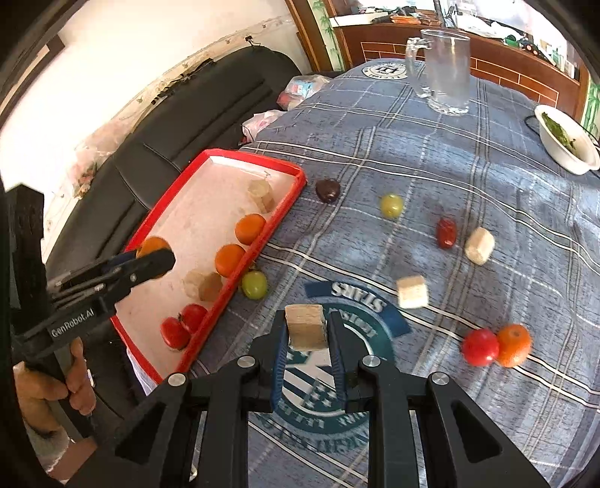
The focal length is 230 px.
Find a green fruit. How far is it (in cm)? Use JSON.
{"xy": [255, 285], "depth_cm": 21.8}
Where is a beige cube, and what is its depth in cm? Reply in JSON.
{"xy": [307, 327], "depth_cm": 11.0}
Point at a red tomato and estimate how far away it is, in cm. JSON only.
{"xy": [480, 350], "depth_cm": 12.2}
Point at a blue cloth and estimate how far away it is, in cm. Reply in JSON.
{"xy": [478, 168], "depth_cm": 21.0}
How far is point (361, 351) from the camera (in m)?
0.086
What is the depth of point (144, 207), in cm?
76.0
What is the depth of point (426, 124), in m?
0.278
